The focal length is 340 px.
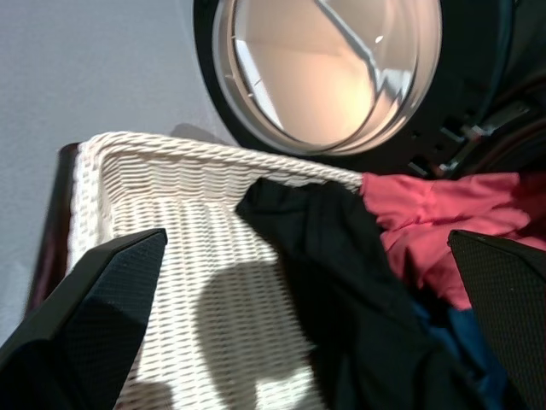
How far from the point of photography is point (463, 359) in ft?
1.074

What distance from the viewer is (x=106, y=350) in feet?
0.243

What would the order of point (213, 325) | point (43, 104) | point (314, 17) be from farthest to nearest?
1. point (43, 104)
2. point (314, 17)
3. point (213, 325)

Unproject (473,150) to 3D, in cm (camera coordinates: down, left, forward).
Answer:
(-7.2, -25.8, 43.2)

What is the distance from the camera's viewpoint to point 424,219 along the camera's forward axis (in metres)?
0.402

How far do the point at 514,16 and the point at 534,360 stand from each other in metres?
0.398

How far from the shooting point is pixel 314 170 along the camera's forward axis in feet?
1.266

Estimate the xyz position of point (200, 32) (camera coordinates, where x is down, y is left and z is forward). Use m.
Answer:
(-0.270, 0.113, 0.520)

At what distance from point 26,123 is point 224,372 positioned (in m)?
0.697

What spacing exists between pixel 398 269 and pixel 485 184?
0.155 meters

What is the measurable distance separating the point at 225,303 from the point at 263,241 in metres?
0.087

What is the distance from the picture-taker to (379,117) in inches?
16.42

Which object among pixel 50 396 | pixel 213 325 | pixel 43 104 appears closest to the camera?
pixel 50 396

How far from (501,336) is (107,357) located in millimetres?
98

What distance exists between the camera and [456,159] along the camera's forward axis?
1.460 ft

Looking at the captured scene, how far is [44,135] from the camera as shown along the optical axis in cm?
67.7

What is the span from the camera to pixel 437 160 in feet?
1.459

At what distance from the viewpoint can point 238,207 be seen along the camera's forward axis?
1.189 feet

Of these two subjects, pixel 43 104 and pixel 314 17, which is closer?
pixel 314 17

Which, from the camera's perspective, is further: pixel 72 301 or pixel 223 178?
pixel 223 178

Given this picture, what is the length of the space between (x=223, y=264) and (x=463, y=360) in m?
0.253

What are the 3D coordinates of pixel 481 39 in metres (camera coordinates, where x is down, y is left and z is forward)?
(-0.174, -0.218, 0.350)

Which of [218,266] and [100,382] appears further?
[218,266]
